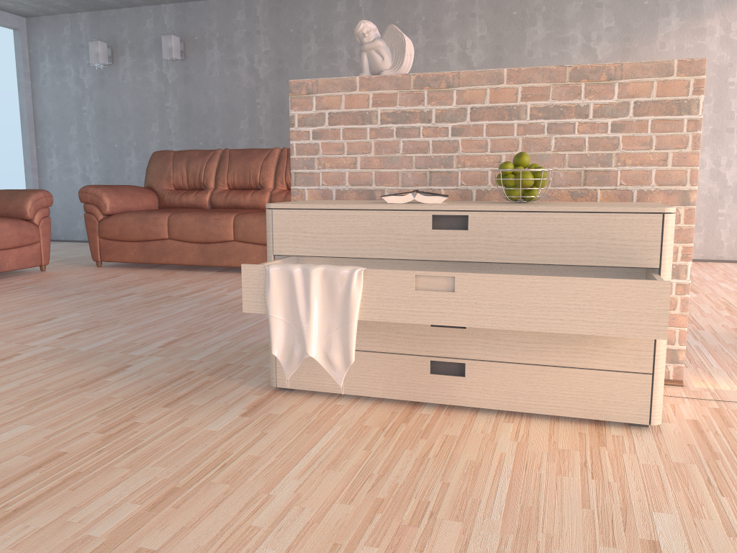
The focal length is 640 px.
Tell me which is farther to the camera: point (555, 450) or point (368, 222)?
point (368, 222)

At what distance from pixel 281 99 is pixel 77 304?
3.39 m

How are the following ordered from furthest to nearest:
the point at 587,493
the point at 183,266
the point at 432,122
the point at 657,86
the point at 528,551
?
the point at 183,266 → the point at 432,122 → the point at 657,86 → the point at 587,493 → the point at 528,551

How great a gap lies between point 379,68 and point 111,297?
2336 millimetres

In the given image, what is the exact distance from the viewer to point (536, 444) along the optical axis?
5.46 feet

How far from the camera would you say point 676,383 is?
2.13 meters

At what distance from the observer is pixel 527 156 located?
6.44 feet

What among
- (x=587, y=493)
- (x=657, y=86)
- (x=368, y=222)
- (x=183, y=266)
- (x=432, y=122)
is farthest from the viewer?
(x=183, y=266)

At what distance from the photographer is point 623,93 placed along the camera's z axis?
2.06 metres

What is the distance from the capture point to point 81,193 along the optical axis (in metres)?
5.04

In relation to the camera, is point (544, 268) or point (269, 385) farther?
point (269, 385)

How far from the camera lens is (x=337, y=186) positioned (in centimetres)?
240

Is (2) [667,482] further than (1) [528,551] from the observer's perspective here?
Yes

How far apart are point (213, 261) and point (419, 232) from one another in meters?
3.20

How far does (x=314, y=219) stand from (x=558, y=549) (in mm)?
1147

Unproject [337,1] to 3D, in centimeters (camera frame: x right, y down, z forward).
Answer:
(-29, -257, 598)

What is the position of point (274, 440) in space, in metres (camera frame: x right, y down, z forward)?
(-0.25, 0.44, 1.70)

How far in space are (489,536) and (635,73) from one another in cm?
154

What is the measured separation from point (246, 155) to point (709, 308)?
12.2 ft

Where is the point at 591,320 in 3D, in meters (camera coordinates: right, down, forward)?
(0.54, 0.11, 1.55)

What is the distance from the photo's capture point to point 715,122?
520 centimetres

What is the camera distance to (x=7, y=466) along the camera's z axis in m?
1.54

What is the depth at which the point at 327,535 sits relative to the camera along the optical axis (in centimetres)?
124
